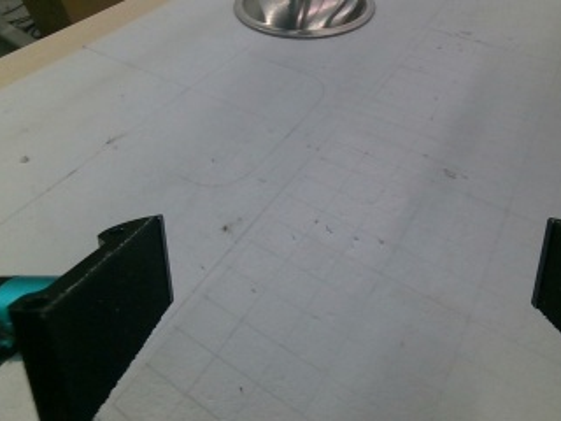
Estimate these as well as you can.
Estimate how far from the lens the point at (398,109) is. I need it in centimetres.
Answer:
28.9
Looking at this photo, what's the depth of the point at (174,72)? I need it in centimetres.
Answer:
33.4
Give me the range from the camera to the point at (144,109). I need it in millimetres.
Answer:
303
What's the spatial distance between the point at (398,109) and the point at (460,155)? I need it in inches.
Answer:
2.5
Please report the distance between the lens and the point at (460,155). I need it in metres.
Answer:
0.254
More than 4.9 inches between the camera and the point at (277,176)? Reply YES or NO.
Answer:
YES
